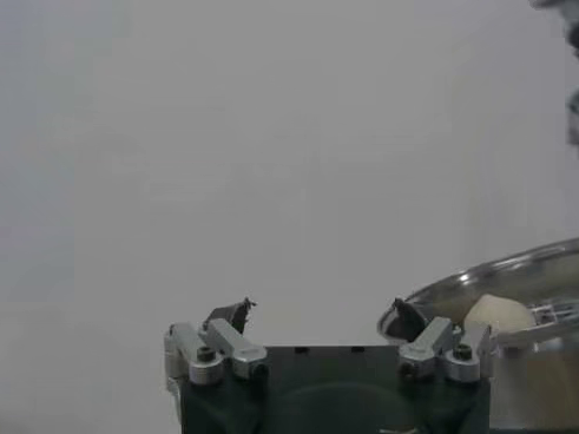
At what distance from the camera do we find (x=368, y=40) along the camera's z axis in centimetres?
69.3

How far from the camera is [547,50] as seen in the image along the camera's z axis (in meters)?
0.699

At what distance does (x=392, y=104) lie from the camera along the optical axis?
2.257 feet

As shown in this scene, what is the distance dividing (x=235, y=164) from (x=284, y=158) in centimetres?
8.7

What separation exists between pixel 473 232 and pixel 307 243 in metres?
0.297

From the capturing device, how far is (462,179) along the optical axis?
683 millimetres

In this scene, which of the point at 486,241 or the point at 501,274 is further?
the point at 486,241

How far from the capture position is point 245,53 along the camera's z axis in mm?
689

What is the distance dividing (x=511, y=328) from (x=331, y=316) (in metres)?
0.324

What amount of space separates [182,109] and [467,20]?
1.780 ft

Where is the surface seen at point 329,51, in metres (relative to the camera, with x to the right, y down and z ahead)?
(0.072, -0.296, 0.691)

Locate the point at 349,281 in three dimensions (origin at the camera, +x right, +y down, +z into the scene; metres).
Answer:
(0.105, 0.112, 0.672)

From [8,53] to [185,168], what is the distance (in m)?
0.364

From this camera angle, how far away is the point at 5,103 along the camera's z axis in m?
0.678

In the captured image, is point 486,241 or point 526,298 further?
point 486,241

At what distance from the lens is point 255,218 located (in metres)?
0.677

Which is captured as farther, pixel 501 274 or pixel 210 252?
pixel 210 252

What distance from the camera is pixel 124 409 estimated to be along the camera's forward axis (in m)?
0.661

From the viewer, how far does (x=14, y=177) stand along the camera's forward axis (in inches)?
26.55

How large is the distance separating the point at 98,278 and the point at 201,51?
1.419 feet

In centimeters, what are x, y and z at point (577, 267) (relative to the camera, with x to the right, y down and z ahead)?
(33.3, 5.8, 43.3)
